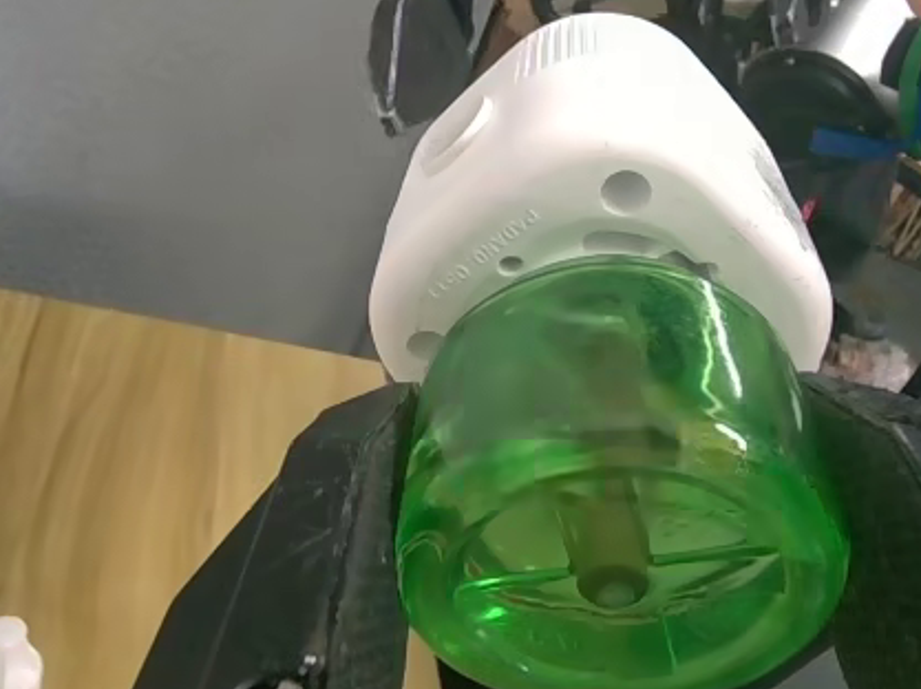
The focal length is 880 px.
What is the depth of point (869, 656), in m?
0.08
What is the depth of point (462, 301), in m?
0.10
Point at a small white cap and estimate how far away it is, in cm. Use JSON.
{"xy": [1, 670], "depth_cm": 28.4}
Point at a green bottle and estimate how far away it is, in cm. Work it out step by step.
Position in the image: (619, 533)
Opposite edges: (398, 553), (804, 428)
Span in the image = √((804 - 398)² + (553 - 428)²) = 425 px
Actual span ≈ 4.0 cm
Distance = focal length · actual span / span in the image = 880 · 4.0 / 425 = 8.3 cm
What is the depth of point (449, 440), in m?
0.08
